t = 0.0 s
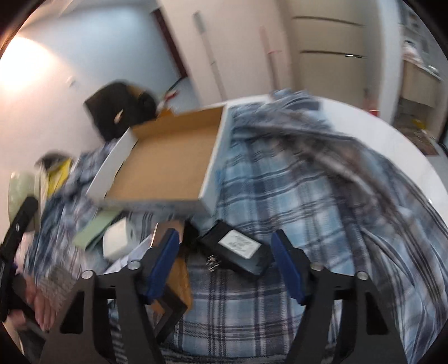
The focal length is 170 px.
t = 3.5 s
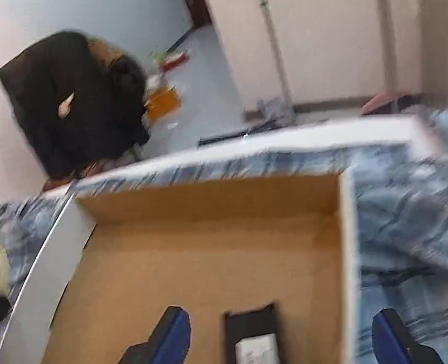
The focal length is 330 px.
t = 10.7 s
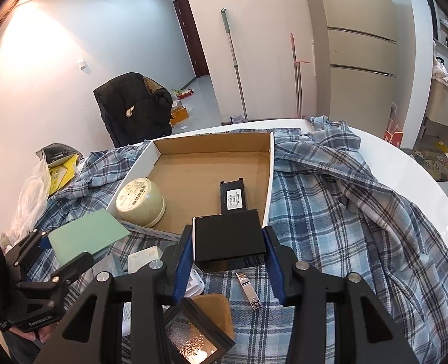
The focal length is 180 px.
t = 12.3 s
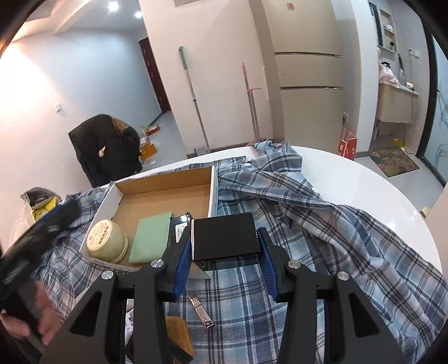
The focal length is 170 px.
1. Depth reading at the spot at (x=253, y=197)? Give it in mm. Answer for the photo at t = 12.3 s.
275
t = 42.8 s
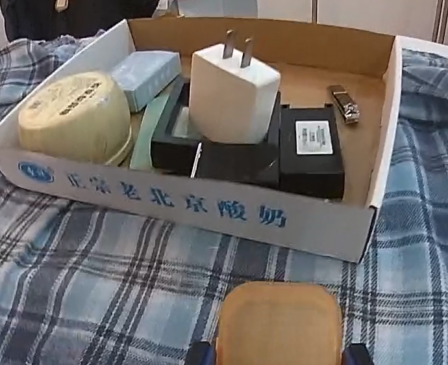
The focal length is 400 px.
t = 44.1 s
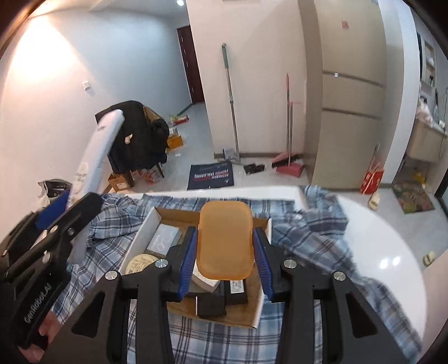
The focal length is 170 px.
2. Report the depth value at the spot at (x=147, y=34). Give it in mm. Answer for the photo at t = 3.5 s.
3208
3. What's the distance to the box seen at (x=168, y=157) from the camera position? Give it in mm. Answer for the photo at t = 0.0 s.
291
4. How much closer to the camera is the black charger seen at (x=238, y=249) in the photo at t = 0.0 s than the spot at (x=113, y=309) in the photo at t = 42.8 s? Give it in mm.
33
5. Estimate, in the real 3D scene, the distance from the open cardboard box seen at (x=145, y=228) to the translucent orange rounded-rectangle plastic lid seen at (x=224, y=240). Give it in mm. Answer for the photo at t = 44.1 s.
262
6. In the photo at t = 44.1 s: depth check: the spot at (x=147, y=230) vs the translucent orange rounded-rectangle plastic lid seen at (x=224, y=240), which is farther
spot at (x=147, y=230)
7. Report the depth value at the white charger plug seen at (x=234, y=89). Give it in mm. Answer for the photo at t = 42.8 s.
200
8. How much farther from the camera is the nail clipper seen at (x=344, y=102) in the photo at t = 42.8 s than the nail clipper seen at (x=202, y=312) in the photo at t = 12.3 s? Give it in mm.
101
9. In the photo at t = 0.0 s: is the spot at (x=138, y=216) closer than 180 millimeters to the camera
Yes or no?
no
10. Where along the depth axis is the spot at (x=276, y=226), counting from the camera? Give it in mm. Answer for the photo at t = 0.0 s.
166
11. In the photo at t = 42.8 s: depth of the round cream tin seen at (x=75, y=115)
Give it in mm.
214
